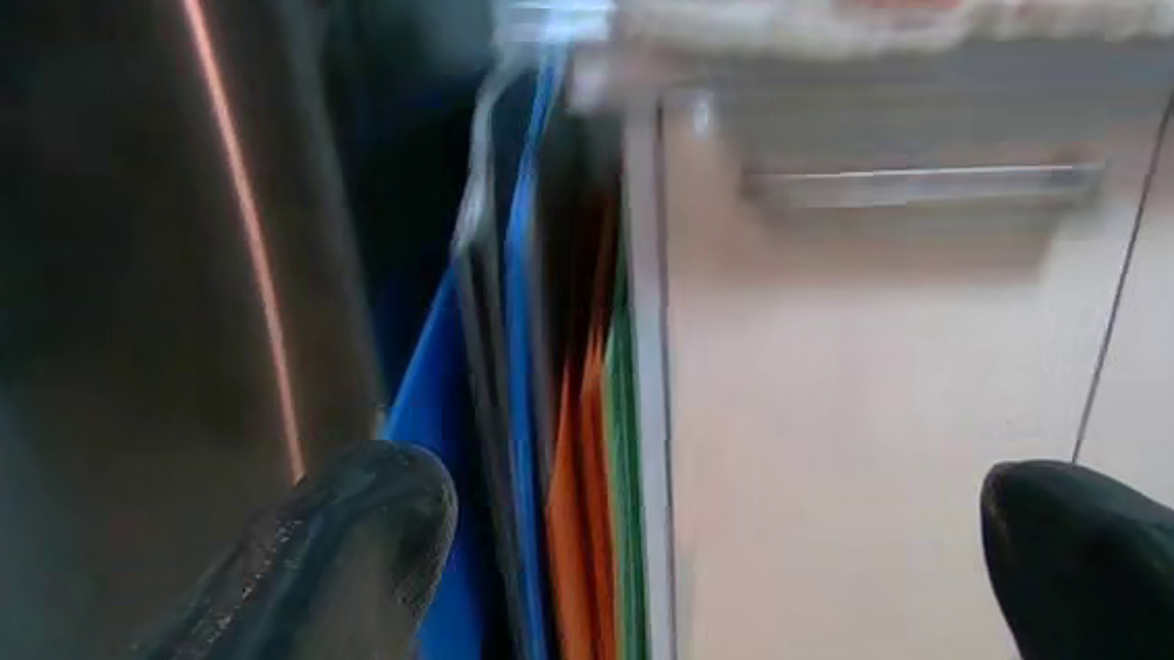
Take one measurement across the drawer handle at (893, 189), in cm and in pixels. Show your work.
True size ≈ 21.5 cm
Endpoints: (747, 194), (1100, 184)
Size in the image = √((1100 − 747)² + (194 − 184)²) = 353 px
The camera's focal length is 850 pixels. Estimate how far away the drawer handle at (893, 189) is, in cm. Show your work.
Distance from the camera = focal length × true size / size in the image = 850 × 21.5 / 353 = 51.8 cm
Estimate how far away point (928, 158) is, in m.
0.51
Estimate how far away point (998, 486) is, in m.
0.10
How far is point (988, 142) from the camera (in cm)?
50.1
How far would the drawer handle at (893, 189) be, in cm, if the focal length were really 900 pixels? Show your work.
Distance from the camera = focal length × true size / size in the image = 900 × 21.5 / 353 = 54.8 cm
